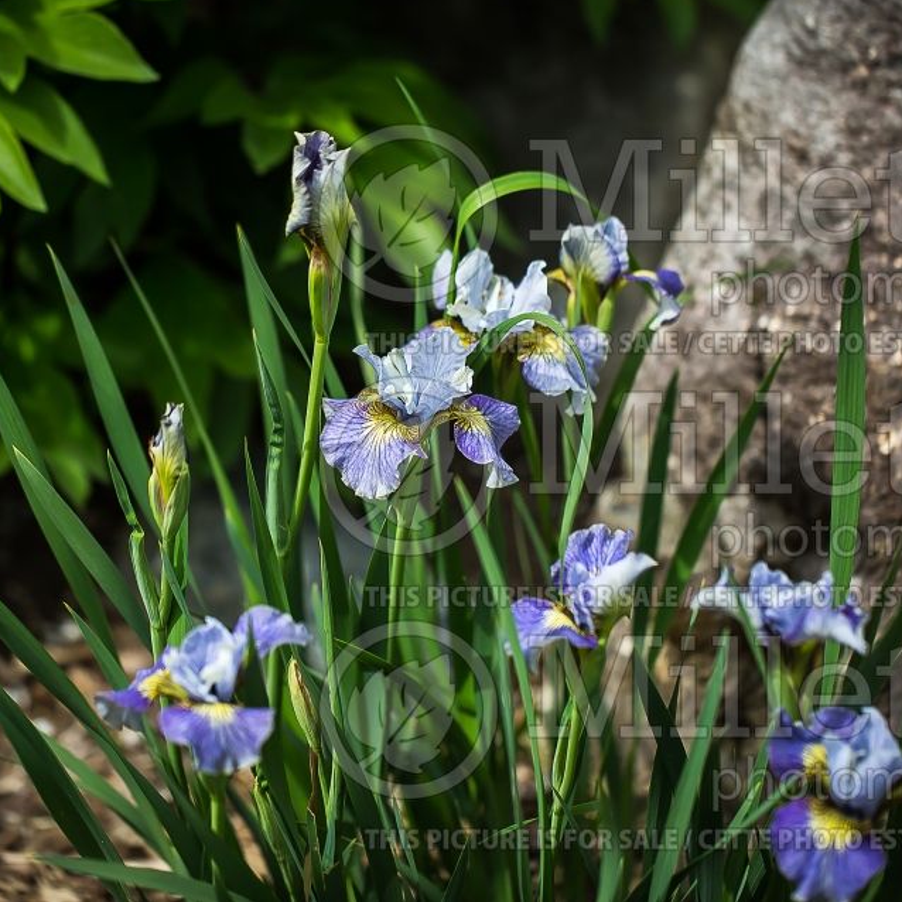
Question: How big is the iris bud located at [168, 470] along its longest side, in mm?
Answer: I make the iris bud located at [168, 470] about 53 millimeters.

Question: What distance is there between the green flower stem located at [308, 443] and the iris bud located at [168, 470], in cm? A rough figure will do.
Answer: I get 6 centimeters.

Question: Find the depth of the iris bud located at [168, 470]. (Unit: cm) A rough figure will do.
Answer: Estimated at 71 centimeters.

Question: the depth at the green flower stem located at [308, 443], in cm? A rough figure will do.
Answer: 72 centimeters.

